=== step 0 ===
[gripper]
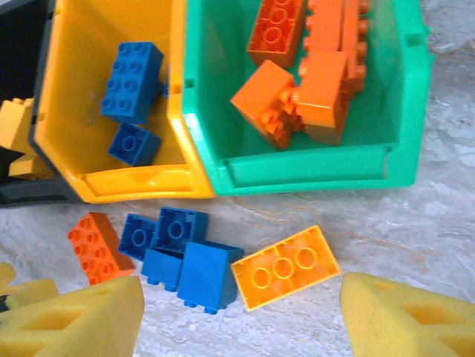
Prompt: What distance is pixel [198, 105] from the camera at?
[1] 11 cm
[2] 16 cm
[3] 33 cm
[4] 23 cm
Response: 2

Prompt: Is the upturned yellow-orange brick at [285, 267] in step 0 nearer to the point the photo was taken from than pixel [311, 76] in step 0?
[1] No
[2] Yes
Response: 1

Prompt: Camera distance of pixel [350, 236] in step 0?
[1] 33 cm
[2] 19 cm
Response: 2

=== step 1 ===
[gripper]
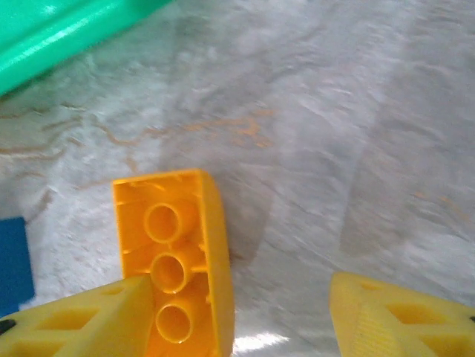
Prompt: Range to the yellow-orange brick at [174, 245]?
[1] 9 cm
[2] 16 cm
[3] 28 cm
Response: 1

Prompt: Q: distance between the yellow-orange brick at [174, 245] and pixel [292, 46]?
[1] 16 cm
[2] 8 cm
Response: 2

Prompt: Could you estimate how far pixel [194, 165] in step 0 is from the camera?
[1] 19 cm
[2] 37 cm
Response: 1

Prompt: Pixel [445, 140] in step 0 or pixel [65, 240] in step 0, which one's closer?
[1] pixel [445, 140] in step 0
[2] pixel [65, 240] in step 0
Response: 1

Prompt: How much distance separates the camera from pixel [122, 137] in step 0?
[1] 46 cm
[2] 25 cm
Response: 2

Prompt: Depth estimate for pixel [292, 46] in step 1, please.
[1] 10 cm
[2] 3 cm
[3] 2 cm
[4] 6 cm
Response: 1

